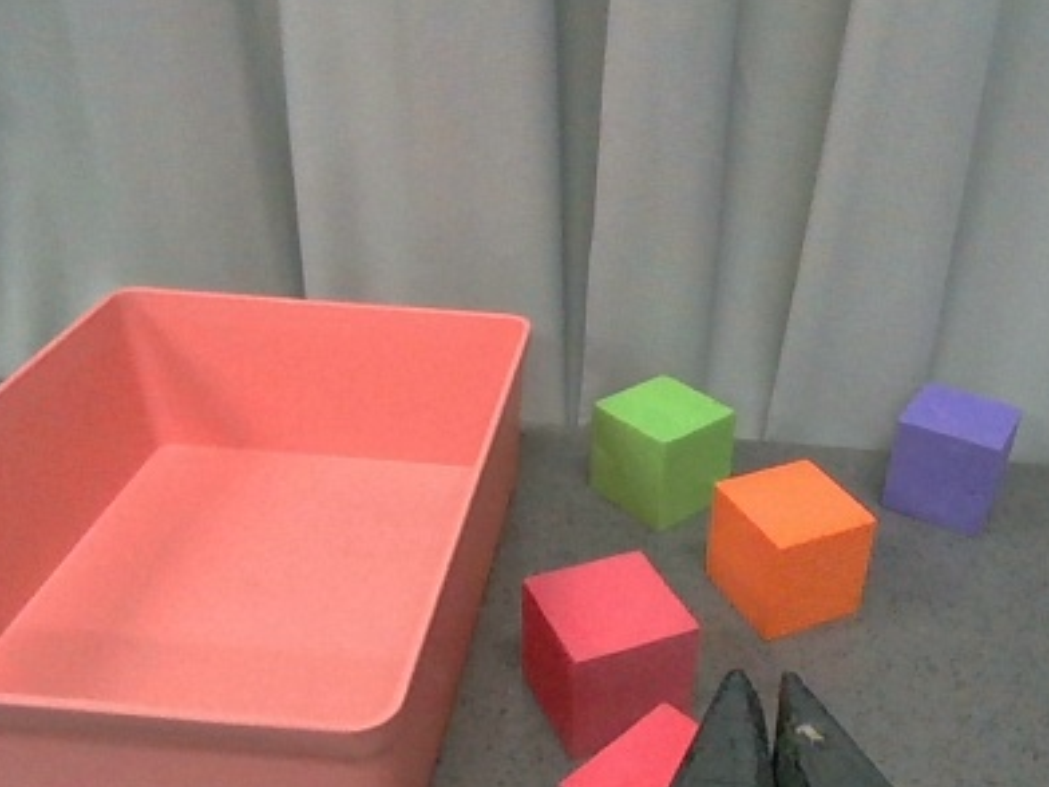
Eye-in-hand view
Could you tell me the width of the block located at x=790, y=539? 93 millimetres.
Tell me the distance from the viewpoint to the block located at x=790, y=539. 517 millimetres.
